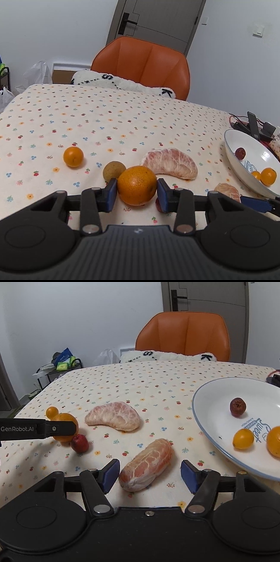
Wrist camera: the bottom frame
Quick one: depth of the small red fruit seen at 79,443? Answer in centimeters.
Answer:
19.6cm.
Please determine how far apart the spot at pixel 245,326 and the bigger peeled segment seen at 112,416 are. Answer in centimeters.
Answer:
177.1cm.
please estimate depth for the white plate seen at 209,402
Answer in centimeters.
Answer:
21.7cm.
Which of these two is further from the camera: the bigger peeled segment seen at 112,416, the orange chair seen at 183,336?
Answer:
The orange chair.
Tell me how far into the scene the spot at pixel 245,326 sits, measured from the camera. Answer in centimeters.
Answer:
118.3cm.
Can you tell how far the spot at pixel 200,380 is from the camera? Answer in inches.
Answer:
12.9in.
